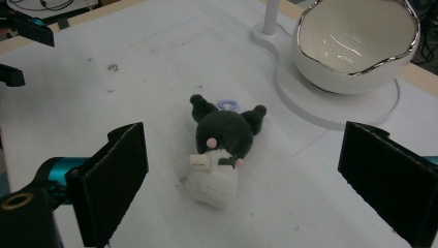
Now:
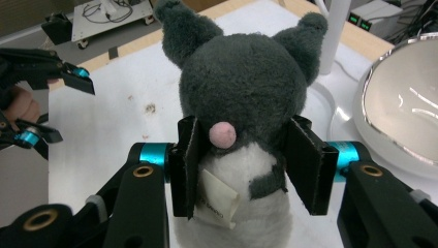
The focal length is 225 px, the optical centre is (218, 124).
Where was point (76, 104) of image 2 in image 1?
[26, 68]
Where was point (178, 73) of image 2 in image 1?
[137, 38]
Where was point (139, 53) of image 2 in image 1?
[94, 21]
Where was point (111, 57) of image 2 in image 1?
[61, 27]
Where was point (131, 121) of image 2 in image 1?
[93, 79]
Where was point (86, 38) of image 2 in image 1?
hidden
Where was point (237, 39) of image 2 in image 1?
moved
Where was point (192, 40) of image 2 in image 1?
moved
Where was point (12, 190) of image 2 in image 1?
out of view
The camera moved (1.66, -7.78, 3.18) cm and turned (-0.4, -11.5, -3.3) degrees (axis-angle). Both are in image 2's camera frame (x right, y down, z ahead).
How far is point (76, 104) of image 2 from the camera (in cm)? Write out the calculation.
In image 1: (26, 68)
Lens distortion: small
Corrected for the turn = (26, 68) rotated by (0.4, 11.5, 3.3) degrees = (96, 65)
Parallax in y = 65 − 104 = -39 px
Pixels from centre = 65 − 124 = -59 px
Depth = (focal length × move down − pixels from centre × move ahead) / parallax = (225 × (-7.78) − (-59) × 3.18) / (-39) = (-1750.5 − (-187.62)) / (-39) = -1562.88 / (-39) = 40.1 cm
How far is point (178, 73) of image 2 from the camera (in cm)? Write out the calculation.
In image 1: (137, 38)
Lens distortion: small
Corrected for the turn = (137, 38) rotated by (0.4, 11.5, 3.3) degrees = (190, 37)
Parallax in y = 37 − 73 = -36 px
Pixels from centre = 37 − 124 = -87 px
Depth = (focal length × move down − pixels from centre × move ahead) / parallax = (225 × (-7.78) − (-87) × 3.18) / (-36) = (-1750.5 − (-276.66)) / (-36) = -1473.84 / (-36) = 40.9 cm
